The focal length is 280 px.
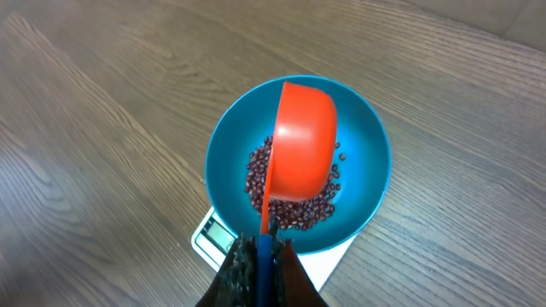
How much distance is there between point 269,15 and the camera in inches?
17.48

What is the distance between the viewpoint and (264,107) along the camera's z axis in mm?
299

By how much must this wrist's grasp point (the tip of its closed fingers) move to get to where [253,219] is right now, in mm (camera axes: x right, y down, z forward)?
(-17, 35, 192)

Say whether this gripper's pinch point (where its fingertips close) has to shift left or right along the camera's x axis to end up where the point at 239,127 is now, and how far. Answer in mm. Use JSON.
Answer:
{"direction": "left", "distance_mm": 34}

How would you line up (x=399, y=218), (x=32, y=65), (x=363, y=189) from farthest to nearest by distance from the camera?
(x=32, y=65), (x=399, y=218), (x=363, y=189)

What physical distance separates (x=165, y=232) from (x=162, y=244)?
0.01 metres

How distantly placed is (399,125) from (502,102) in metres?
0.12

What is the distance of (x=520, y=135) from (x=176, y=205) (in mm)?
417

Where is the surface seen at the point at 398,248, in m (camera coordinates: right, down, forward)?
(0.136, 0.102, 0.293)

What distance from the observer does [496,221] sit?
27.9cm

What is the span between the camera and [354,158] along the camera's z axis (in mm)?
291

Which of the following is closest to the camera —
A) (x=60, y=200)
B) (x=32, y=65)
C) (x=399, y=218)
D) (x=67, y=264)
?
(x=399, y=218)

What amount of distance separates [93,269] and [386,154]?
399 millimetres

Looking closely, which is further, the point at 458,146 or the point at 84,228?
the point at 84,228

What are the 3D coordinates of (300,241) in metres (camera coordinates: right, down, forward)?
(0.028, 0.084, 0.260)

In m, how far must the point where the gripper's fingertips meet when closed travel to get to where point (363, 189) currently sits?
0.20

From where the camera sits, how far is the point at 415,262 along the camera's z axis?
28.5cm

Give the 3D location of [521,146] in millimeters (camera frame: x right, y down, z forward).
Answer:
(271, -7, 296)

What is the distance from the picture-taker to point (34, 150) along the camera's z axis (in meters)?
0.47

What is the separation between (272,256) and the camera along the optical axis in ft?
0.26

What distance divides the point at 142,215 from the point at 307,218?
23.7 cm

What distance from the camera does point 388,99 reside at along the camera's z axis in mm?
349

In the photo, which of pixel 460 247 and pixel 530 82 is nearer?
pixel 460 247

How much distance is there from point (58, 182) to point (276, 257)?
0.50m

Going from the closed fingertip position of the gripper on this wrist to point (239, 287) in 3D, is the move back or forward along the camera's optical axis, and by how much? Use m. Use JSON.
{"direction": "back", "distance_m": 0.033}

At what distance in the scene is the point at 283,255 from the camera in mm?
77

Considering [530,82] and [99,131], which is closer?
[530,82]
